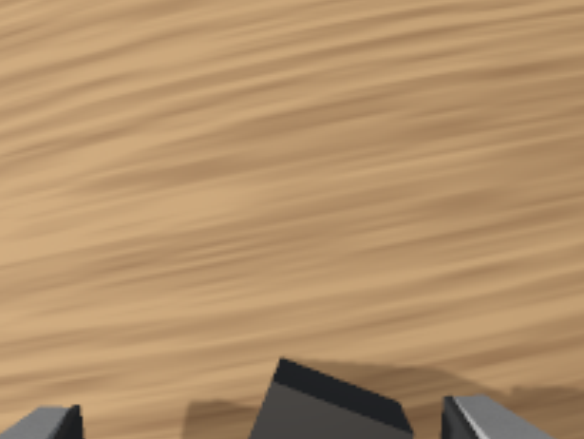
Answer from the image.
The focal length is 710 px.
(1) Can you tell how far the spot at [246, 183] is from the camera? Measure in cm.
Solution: Roughly 15 centimetres
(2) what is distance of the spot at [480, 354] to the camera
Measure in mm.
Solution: Roughly 148 millimetres
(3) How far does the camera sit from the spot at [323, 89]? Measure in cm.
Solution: Roughly 15 centimetres
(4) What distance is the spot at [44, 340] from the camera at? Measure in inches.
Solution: Roughly 6 inches
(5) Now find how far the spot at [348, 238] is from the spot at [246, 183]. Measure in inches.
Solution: Roughly 1 inch
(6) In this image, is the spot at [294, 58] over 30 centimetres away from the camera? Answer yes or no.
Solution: No
